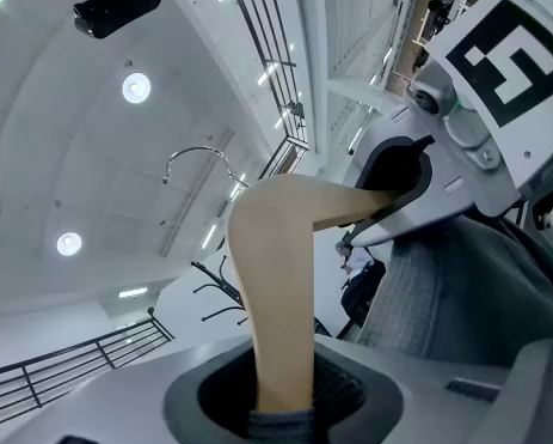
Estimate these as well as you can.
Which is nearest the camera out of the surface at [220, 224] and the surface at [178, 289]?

The surface at [178, 289]

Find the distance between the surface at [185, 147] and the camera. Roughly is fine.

5.0 metres

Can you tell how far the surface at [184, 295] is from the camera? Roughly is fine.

3.3 metres

